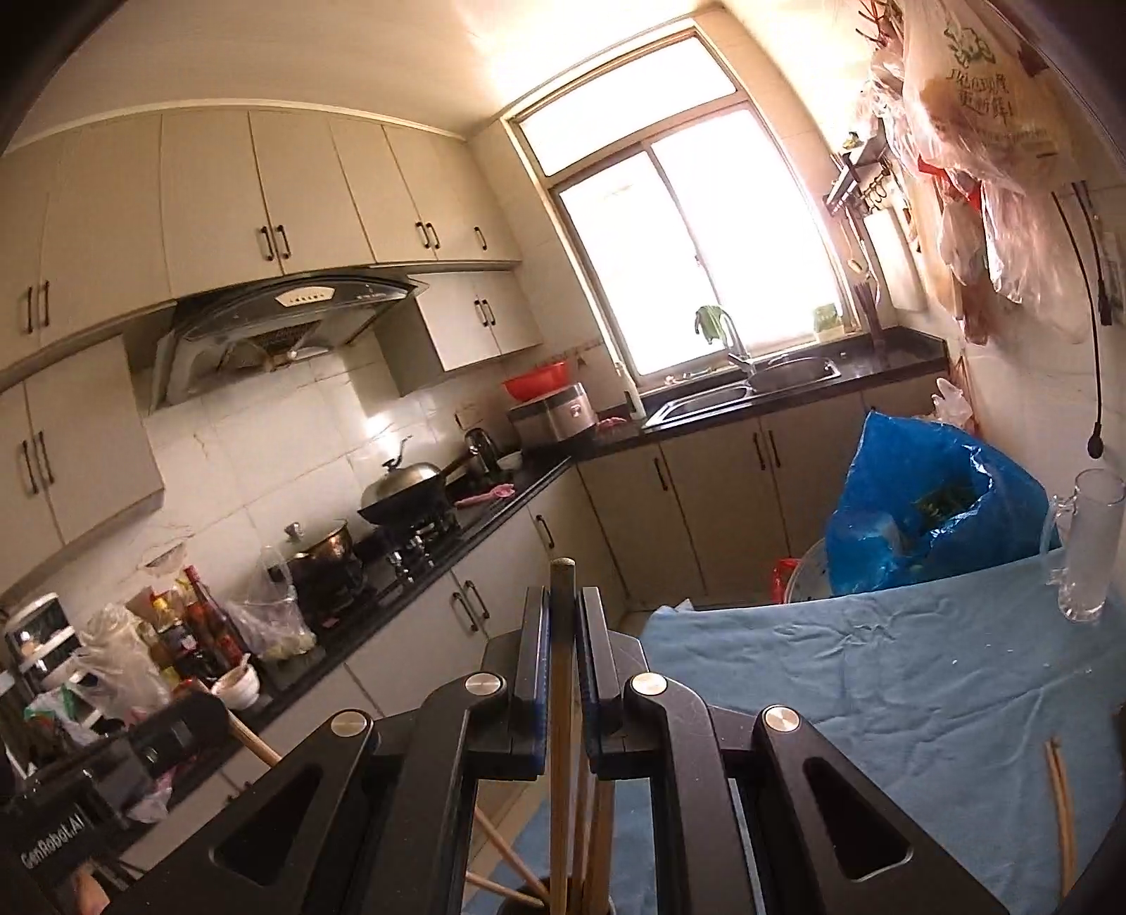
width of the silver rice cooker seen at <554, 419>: 201 mm
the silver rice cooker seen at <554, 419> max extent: 311 mm
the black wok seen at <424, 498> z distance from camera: 1281 mm
